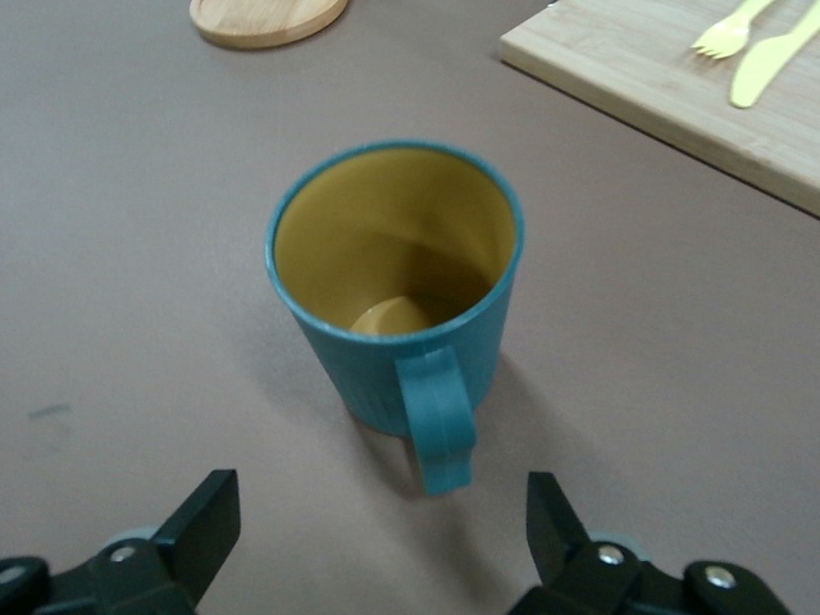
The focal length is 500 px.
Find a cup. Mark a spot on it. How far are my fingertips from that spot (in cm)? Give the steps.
Where the fingertips would meet: pixel (382, 500), depth ≈ 16.4 cm
Cup: pixel (390, 276), depth ≈ 23.7 cm
Ahead = object depth - fingertip depth = 23.7 - 16.4 = 7.3 cm
Right of the fingertips ≈ -0.1 cm
Down from the fingertips ≈ -8.0 cm
Straight-line distance = sqrt(ahead^2 + right^2 + down^2) = sqrt(7.3^2 + (-0.1)^2 + (-8.0)^2) = 10.8 cm
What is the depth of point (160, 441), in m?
0.23
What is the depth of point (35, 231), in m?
0.31
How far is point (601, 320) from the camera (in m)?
0.24
